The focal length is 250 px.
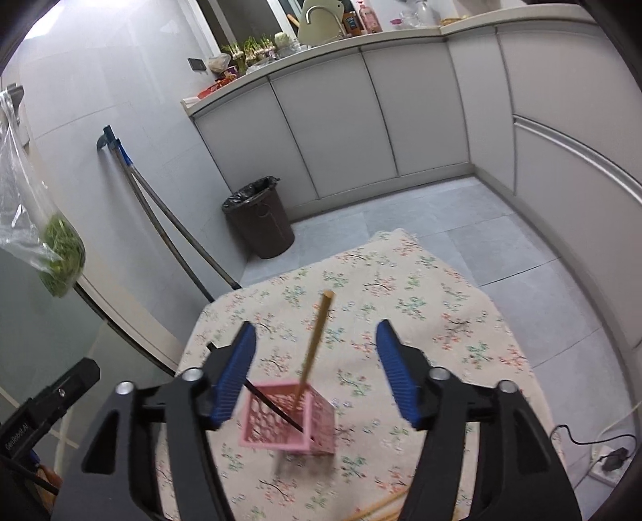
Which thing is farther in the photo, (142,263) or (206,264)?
(206,264)

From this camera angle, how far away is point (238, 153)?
1.036 m

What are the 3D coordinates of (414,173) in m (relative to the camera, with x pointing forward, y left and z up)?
(1.080, -0.474, 0.444)

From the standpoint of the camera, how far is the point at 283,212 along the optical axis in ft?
3.534

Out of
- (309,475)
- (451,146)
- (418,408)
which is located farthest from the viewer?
(451,146)

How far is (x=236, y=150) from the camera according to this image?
1.023 m

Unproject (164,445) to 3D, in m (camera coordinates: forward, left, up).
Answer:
(0.291, 0.275, -0.325)

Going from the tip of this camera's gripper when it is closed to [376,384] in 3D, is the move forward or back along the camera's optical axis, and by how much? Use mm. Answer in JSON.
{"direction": "forward", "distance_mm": 166}

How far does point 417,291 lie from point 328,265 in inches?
7.23

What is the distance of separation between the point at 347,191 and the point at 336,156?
7.54 inches

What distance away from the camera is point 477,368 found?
25.0 cm

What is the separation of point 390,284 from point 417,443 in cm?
25.9

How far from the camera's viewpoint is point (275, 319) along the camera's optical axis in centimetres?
44.2

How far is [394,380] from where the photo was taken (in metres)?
0.085

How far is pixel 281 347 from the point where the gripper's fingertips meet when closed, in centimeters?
28.2

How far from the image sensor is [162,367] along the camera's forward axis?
1.437 feet

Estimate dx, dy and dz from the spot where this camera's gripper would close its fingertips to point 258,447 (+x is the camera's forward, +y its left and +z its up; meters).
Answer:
(0.059, 0.059, -0.142)

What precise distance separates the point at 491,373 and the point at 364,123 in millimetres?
1028

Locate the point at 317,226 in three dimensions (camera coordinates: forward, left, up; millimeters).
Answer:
(1186, -1, 187)

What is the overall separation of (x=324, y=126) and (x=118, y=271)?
0.945 meters

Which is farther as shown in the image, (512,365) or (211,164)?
(211,164)

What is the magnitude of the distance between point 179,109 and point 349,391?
47.33 inches

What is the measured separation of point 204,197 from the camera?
3.089 feet

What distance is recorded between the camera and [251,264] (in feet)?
3.757

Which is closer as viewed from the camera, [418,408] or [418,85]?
[418,408]

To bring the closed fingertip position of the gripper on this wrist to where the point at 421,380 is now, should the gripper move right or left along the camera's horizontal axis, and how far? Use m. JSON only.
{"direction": "right", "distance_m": 0.034}

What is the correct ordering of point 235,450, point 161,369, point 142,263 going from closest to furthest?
point 235,450 < point 161,369 < point 142,263
